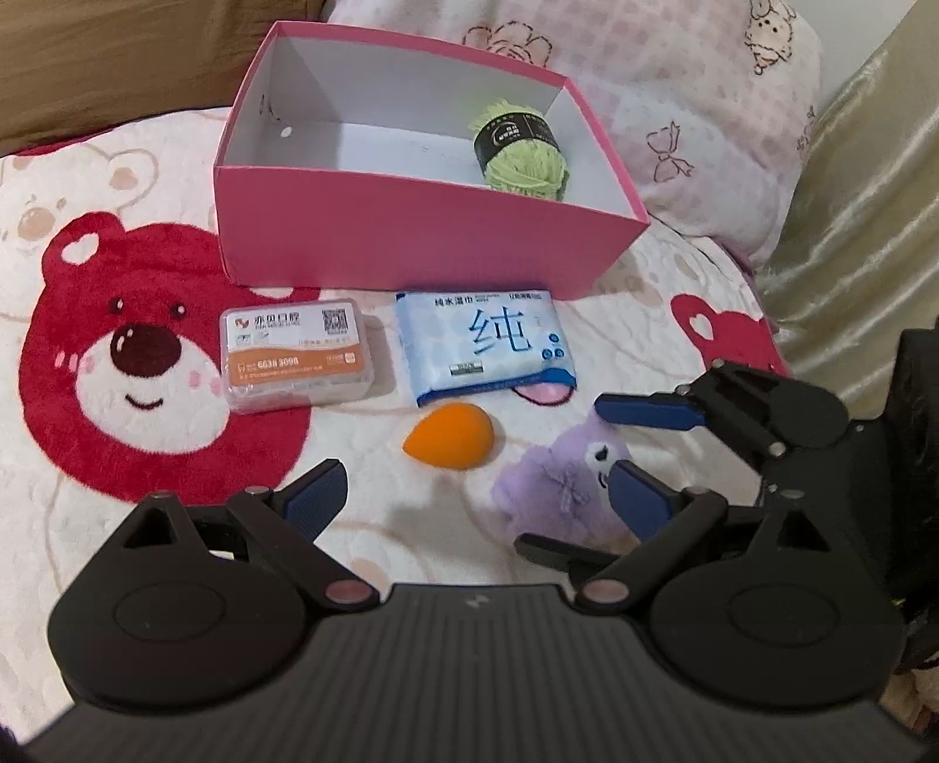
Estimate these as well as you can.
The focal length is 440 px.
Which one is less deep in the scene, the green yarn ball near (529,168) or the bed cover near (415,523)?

The bed cover

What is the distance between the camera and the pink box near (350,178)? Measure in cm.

20.4 centimetres

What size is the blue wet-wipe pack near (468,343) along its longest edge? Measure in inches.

4.4 inches

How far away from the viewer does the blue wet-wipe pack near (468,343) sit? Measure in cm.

29.1 centimetres

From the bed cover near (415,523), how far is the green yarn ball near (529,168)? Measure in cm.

28.2 centimetres

